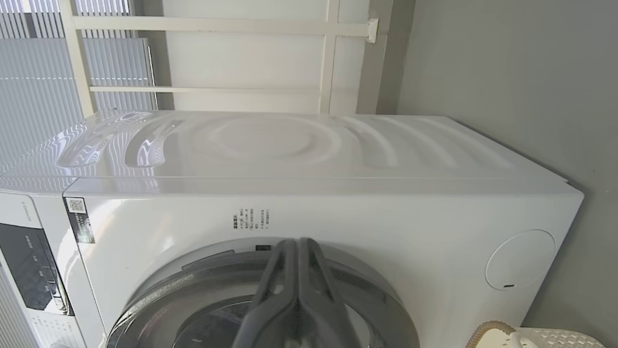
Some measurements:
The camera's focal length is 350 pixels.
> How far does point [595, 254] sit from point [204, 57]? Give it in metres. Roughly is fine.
1.04
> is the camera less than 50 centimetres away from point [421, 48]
No.
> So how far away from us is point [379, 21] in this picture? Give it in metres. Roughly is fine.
1.08
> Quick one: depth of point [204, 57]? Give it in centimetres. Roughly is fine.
106
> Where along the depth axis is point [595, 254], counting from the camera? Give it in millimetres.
470
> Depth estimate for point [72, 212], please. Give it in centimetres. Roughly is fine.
35
